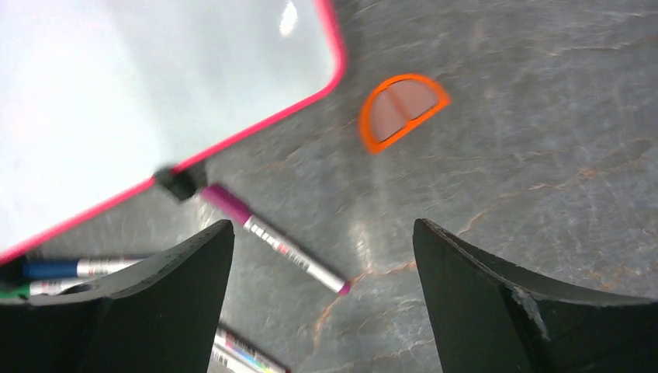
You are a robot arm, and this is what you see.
<question>Q: lateral offset of the purple marker at <278, 243> from the end effector's fingertips. A rough figure will do.</question>
<answer>left by 39 millimetres</answer>
<question>28 millimetres forward along the gripper axis — would that still leave it short of the purple marker at <278, 243>?</question>
<answer>yes</answer>
